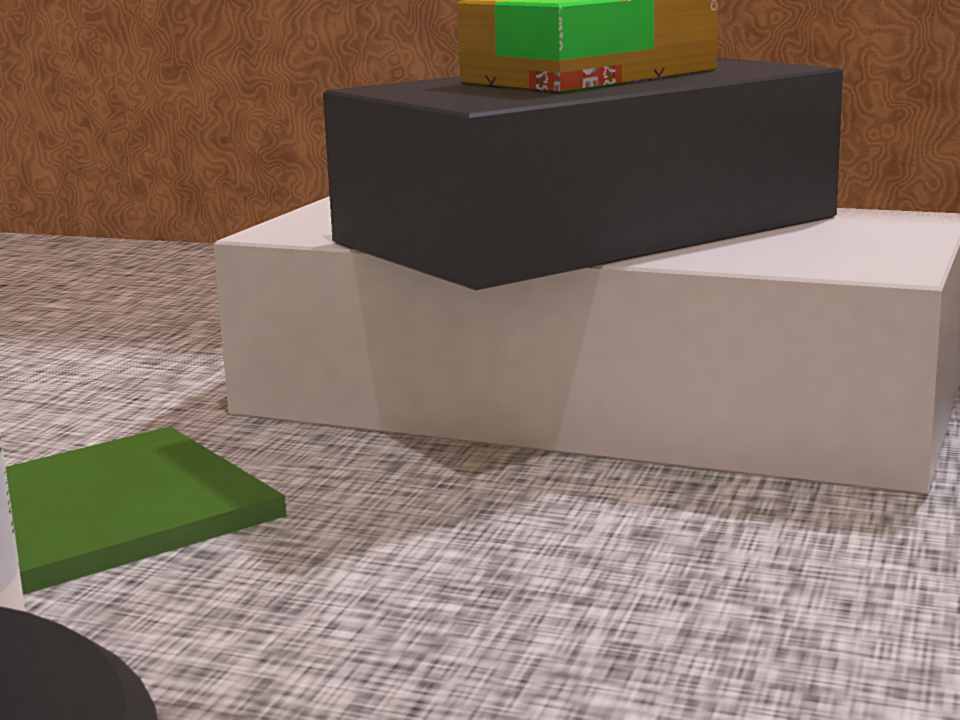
From where the picture was taken, the box at column 578, row 168 is about 35cm away.
Seen from the camera, the tile at column 127, row 504 lies at a depth of 34cm.
The z-distance from the camera to the spot at pixel column 606, row 272 is 36cm.
The depth of the spot at pixel column 540, row 291 is 37cm.
